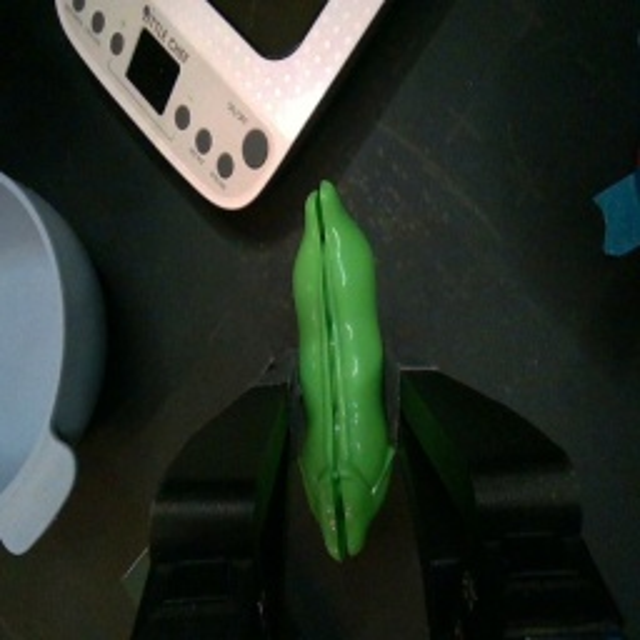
- What's the distance from my viewpoint to pixel (558,271) in millimetres? Just the number.
= 185
- Checking: how far is pixel (201,266) from my camera right now in millimetres? Just the number.
= 209
- What distance is there between pixel (233,28) and pixel (353,86) in millimetres? Just the number.
= 62
- What is the direct line distance between pixel (558,271) and pixel (621,206) in millimetres? Just the number.
= 36
